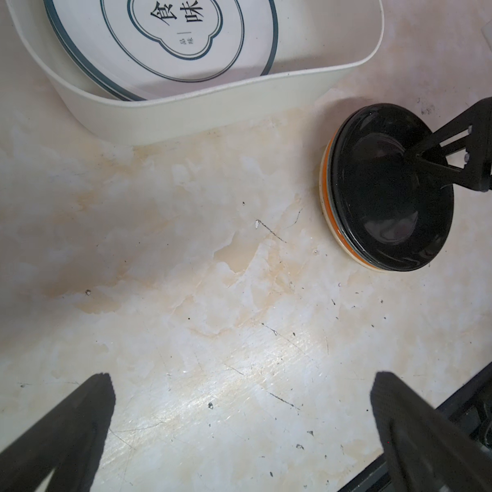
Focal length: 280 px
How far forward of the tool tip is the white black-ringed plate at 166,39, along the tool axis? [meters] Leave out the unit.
0.21

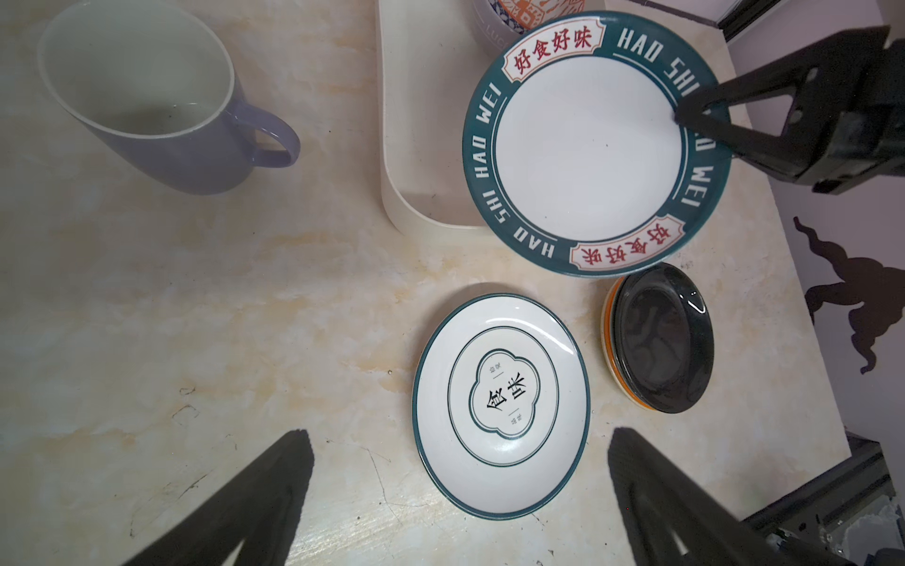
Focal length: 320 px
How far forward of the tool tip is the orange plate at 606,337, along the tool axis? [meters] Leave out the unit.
0.21

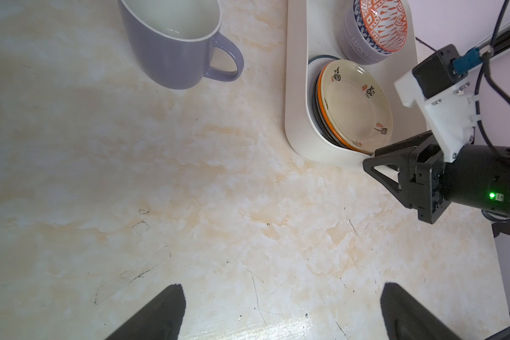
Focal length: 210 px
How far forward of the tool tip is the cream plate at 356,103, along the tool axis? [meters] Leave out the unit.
0.32

